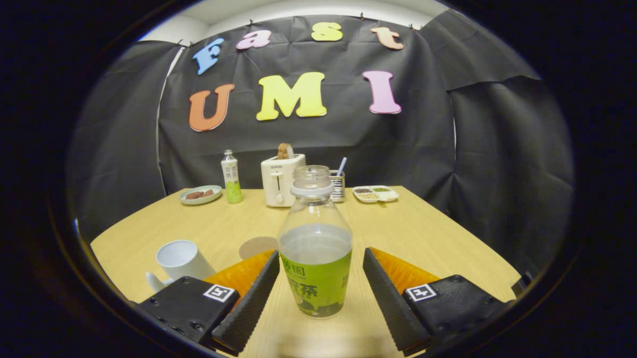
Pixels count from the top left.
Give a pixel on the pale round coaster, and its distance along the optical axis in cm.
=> (256, 246), 31.3 cm
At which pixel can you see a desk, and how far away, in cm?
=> (418, 236), 31.6 cm
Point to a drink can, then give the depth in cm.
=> drink can not found
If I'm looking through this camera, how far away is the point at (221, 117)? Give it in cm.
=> 73.9
